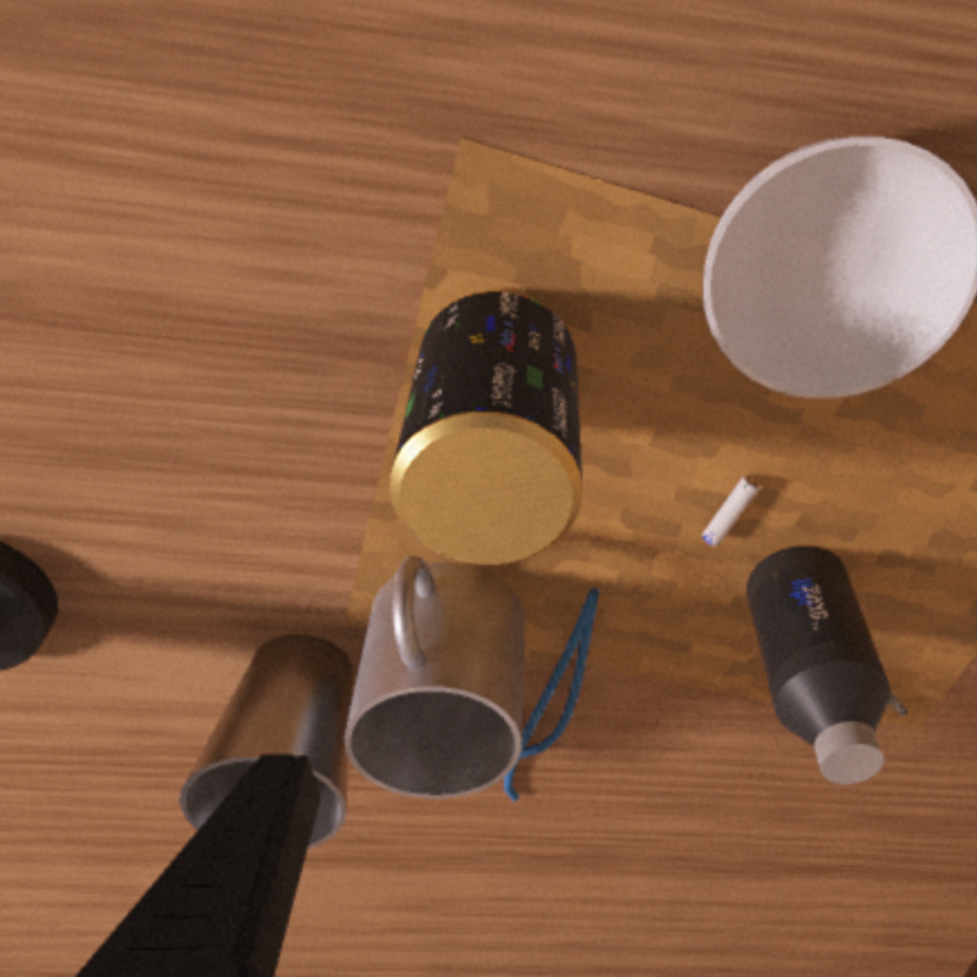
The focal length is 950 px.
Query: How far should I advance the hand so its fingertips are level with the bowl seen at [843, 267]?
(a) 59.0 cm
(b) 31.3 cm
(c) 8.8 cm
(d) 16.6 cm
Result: (b)
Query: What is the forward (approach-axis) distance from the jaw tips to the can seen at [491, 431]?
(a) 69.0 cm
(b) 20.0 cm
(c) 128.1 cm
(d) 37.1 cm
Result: (b)
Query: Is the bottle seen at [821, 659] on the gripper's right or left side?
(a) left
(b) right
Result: (b)
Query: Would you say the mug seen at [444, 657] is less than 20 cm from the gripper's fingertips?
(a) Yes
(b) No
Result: (b)
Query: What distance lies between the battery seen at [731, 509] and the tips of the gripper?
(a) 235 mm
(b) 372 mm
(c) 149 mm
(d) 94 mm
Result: (b)
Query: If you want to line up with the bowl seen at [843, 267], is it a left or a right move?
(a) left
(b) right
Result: (b)
